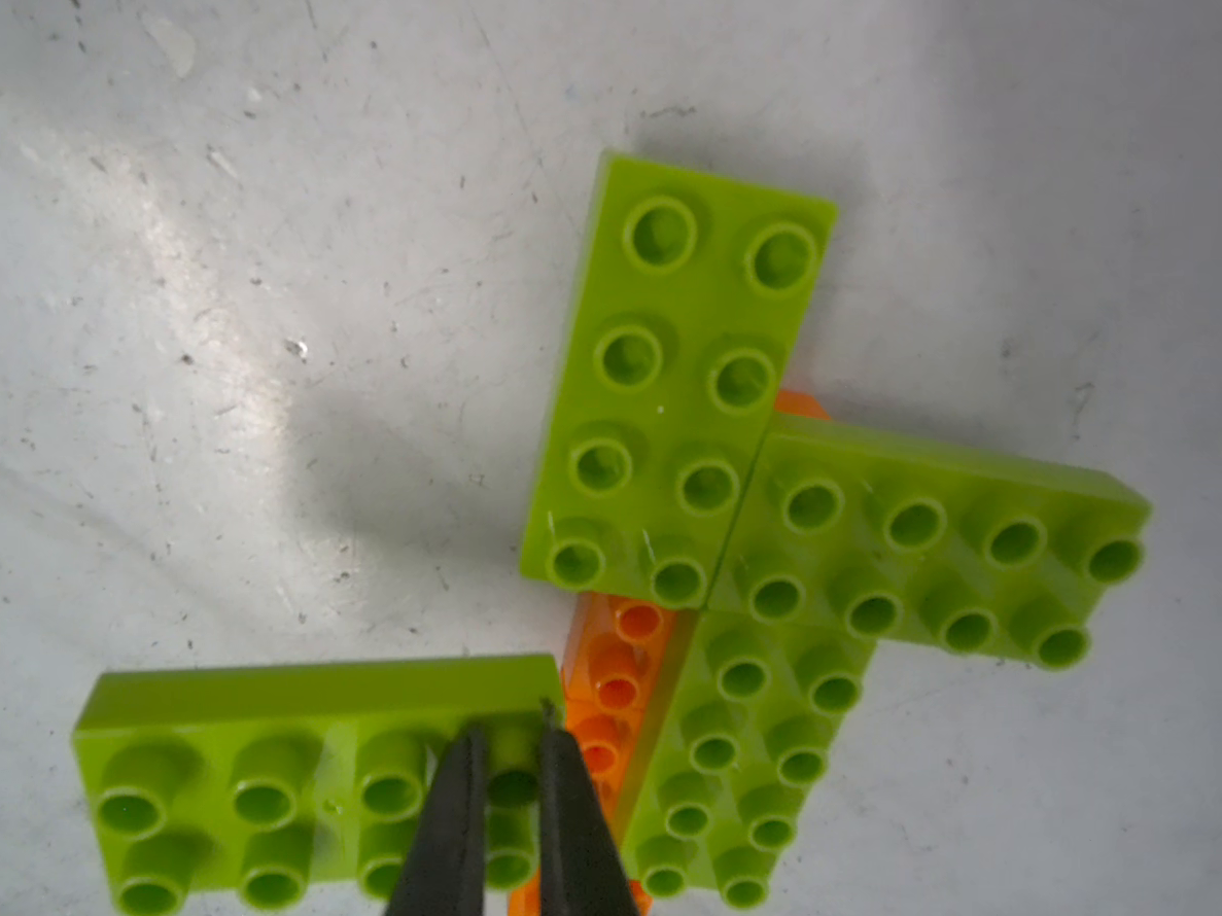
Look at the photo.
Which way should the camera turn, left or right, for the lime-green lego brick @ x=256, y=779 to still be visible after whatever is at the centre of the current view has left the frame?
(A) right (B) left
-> B
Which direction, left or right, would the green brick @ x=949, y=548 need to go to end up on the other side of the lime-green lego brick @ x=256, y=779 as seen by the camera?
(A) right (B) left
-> B
